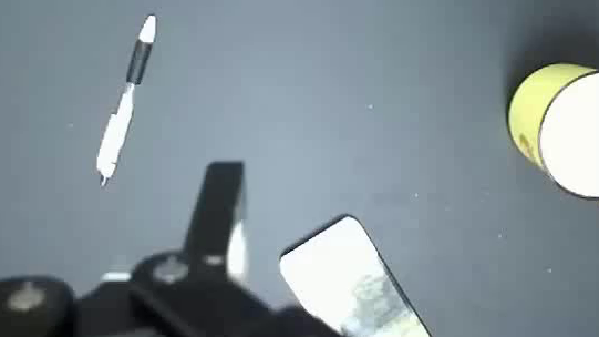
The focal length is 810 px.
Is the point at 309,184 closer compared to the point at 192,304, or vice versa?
the point at 192,304

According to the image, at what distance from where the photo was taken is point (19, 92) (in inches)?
24.80

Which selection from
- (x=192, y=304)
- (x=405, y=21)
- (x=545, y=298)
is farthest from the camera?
(x=545, y=298)

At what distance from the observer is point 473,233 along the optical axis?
27.16 inches

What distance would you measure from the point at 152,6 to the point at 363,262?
0.270 meters

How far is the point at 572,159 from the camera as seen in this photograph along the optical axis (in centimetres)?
58.4

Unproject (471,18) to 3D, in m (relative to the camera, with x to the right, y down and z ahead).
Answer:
(0.139, -0.121, 0.645)

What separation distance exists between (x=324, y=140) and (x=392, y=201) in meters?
0.077

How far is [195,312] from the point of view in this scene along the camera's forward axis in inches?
4.23

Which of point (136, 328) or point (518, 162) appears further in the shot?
point (518, 162)

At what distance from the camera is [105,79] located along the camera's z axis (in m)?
0.633

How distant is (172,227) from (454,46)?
272 mm

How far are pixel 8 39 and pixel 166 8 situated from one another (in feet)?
0.401

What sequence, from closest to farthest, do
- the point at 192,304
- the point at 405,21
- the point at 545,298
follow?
the point at 192,304
the point at 405,21
the point at 545,298

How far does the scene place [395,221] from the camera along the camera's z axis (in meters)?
0.682

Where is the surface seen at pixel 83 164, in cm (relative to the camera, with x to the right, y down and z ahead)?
(-17.1, -0.4, 64.8)

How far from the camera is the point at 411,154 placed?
66.9cm

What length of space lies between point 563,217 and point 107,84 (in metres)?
0.394

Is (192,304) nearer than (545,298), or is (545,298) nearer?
(192,304)

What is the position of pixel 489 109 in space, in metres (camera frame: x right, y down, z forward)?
(0.157, -0.049, 0.665)

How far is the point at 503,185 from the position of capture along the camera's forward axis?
682 mm

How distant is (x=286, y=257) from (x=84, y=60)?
22.6 centimetres

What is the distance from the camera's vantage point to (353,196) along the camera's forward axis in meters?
0.674
